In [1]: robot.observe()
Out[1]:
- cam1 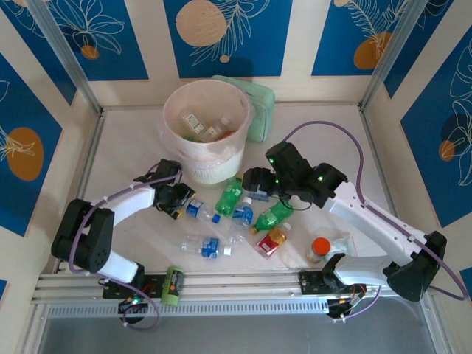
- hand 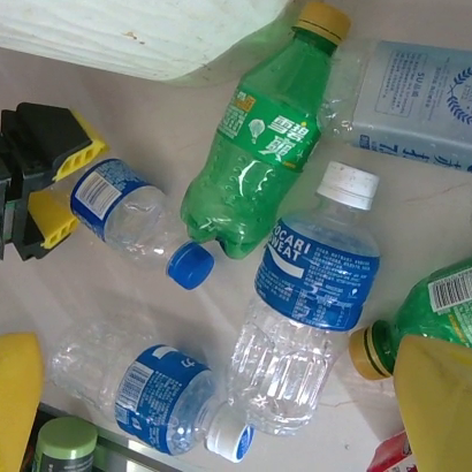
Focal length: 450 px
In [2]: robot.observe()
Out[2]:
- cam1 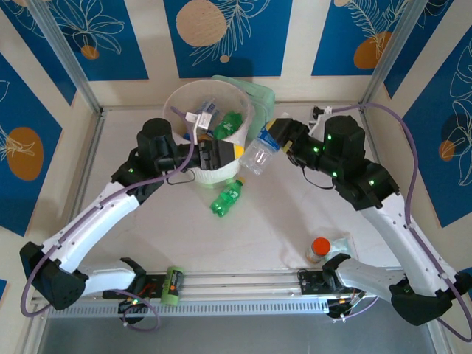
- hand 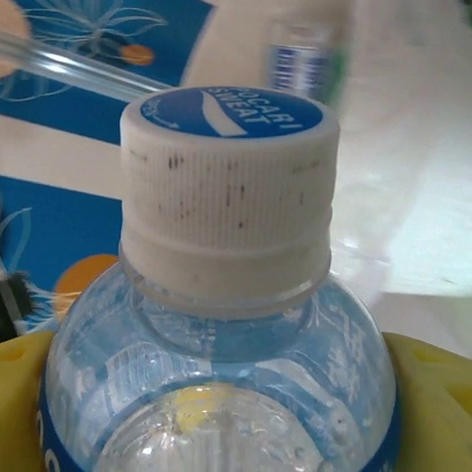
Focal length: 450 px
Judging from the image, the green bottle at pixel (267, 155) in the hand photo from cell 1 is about 0.154 metres long.
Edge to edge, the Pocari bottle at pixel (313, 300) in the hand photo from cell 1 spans 0.061 metres.
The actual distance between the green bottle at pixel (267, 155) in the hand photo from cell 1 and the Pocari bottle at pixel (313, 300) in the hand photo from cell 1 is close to 0.084 metres.
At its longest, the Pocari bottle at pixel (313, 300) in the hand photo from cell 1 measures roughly 0.158 metres.
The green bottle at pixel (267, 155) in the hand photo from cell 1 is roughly 0.056 metres across.
